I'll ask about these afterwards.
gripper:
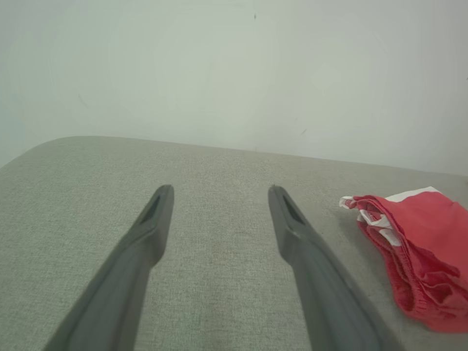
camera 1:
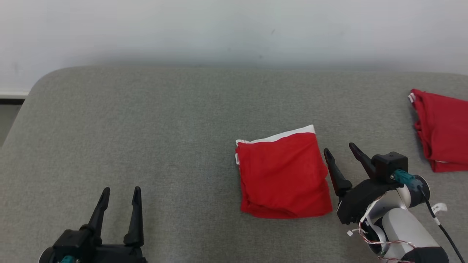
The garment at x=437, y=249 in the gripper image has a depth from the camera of 21.8cm.
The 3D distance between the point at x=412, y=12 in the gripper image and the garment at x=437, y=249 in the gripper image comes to 59.0cm.
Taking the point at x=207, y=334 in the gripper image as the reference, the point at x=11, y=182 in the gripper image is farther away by 11.9cm.
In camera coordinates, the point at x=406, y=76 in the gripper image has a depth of 62.4cm.
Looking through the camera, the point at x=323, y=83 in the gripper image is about 61.6cm away.
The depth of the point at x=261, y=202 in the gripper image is 31.4cm.
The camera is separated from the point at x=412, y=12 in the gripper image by 55.5cm.
